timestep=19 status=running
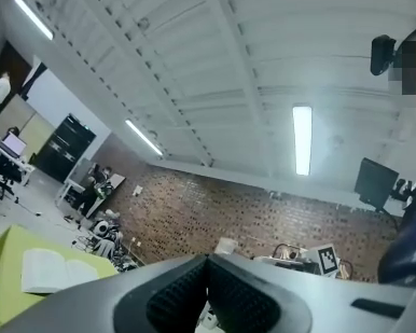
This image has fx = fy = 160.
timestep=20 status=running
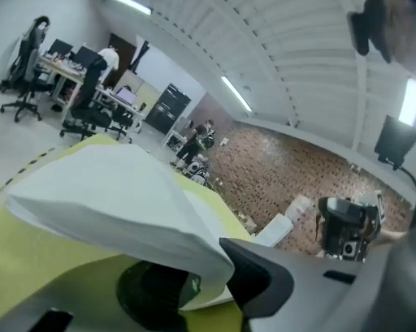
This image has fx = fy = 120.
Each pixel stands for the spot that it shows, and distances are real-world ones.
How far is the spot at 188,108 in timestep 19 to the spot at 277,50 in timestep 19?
5.6 ft

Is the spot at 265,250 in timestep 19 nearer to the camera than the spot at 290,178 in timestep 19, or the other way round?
the spot at 265,250 in timestep 19

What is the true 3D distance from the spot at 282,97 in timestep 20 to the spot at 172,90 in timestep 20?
Roughly 22.5 ft in a straight line.

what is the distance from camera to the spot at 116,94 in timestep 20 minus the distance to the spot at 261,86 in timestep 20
Looks like -2.9 ft.

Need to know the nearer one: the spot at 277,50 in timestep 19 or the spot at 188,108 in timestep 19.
Going with the spot at 277,50 in timestep 19.

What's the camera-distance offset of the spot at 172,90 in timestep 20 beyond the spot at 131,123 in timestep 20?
Just about 15.0 ft.

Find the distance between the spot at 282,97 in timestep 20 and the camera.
7.3 ft, roughly.

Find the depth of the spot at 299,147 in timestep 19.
Around 5.8 ft.

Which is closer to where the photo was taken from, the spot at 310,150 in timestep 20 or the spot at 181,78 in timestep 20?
It's the spot at 310,150 in timestep 20.

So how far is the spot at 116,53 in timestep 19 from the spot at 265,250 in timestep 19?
Roughly 13.2 ft.

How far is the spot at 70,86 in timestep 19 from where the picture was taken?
I'd say 9.6 ft.

